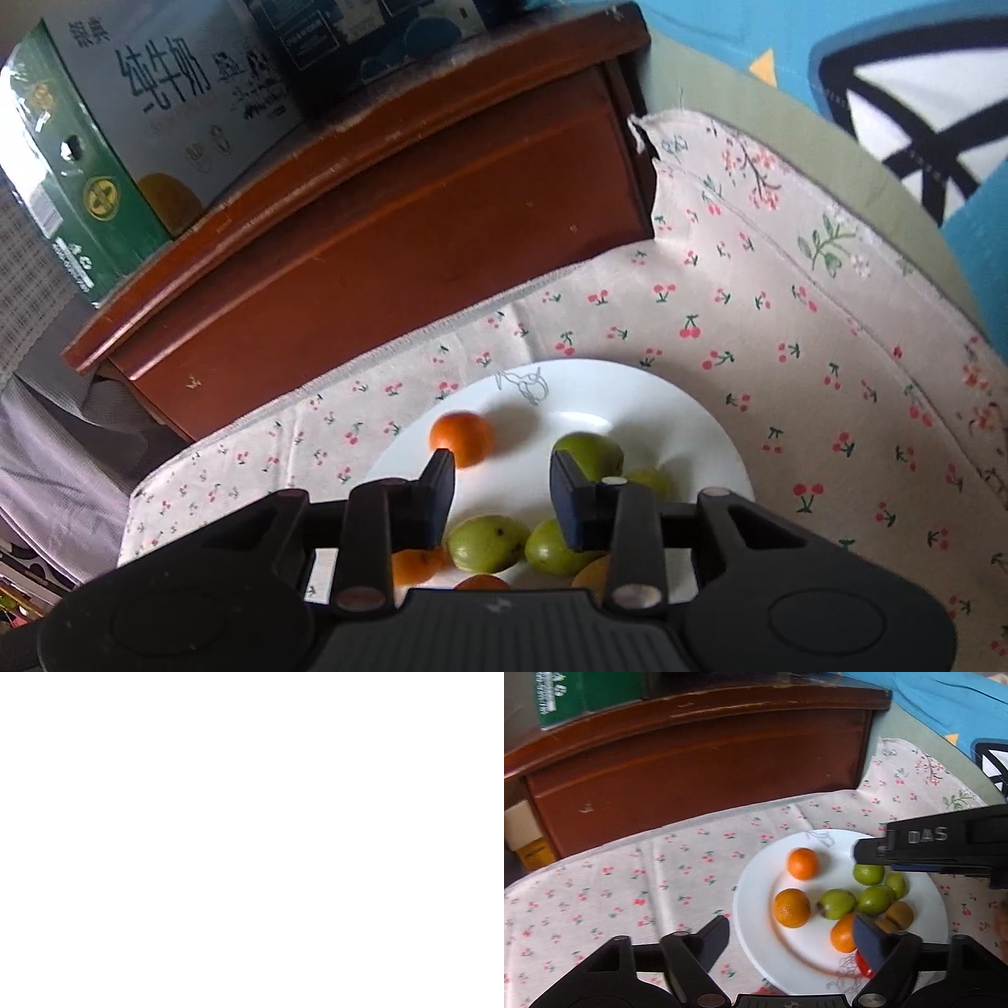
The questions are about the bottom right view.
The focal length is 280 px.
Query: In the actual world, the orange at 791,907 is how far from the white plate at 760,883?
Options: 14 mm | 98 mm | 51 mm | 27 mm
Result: 51 mm
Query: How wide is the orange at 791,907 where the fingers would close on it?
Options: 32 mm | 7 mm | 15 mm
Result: 32 mm
